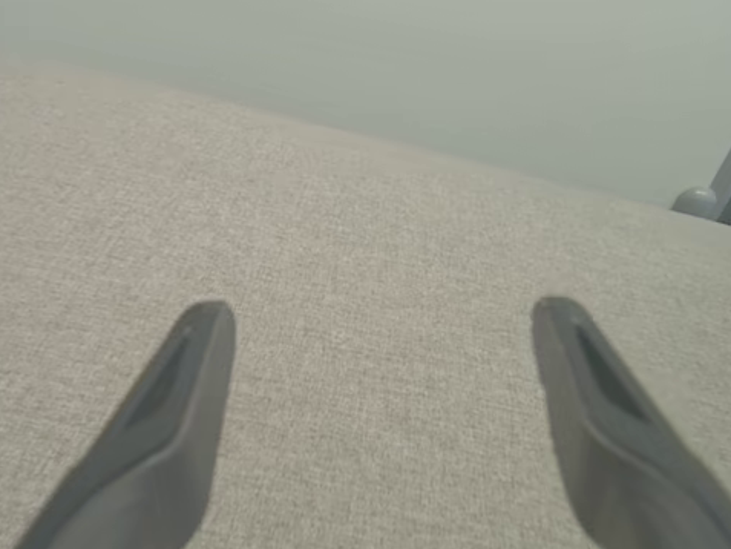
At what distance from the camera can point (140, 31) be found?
681 millimetres

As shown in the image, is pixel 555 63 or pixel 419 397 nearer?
pixel 419 397

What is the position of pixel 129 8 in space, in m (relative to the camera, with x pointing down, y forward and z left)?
(-0.237, 0.667, 0.210)

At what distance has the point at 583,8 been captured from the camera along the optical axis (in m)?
0.63

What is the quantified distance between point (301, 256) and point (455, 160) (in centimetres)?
14.1

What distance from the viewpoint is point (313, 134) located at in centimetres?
39.6

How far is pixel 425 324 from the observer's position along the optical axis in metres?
0.27

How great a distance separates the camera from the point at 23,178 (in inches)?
11.73

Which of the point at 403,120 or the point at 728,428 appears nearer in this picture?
the point at 728,428

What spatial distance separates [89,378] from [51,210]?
90 mm

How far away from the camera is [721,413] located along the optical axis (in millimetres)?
260

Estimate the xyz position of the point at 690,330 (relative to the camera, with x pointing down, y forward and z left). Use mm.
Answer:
(23, 299, -129)

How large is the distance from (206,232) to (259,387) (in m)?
0.08

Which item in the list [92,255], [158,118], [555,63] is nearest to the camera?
[92,255]

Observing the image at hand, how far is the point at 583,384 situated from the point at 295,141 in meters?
0.31

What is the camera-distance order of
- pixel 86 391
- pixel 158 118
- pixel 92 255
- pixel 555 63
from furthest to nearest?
pixel 555 63 > pixel 158 118 > pixel 92 255 > pixel 86 391

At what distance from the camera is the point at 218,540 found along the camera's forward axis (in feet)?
0.62

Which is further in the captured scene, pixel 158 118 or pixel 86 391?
pixel 158 118

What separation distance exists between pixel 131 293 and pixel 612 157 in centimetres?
57.5

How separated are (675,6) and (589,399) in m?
0.64

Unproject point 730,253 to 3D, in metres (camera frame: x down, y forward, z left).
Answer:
(-0.010, 0.369, -0.181)

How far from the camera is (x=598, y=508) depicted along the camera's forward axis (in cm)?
7.9

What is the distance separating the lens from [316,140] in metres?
0.39
